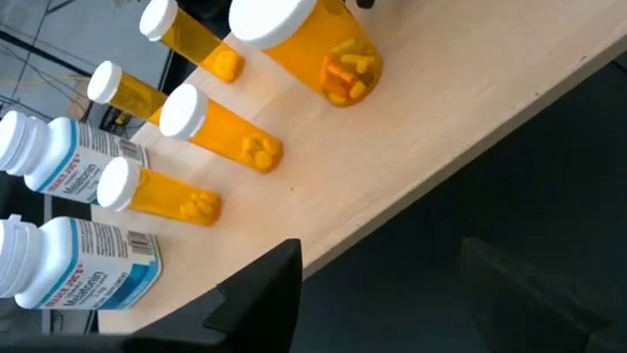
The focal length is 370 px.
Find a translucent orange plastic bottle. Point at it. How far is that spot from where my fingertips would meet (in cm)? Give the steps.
Where the fingertips would meet: pixel (380, 257), depth ≈ 11.0 cm
Translucent orange plastic bottle: pixel (138, 189), depth ≈ 18.7 cm
Forward = object depth - fingertip depth = 18.7 - 11.0 = 7.7 cm
Right of the fingertips ≈ -11.5 cm
Down from the fingertips ≈ -2.0 cm
Straight-line distance = √(forward² + right² + down²) = √(7.7² + (-11.5)² + (-2.0)²) = 14.0 cm
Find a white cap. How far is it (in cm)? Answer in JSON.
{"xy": [272, 6], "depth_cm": 14.7}
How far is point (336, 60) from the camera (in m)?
0.17
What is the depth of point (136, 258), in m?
0.23
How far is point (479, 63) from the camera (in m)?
0.17
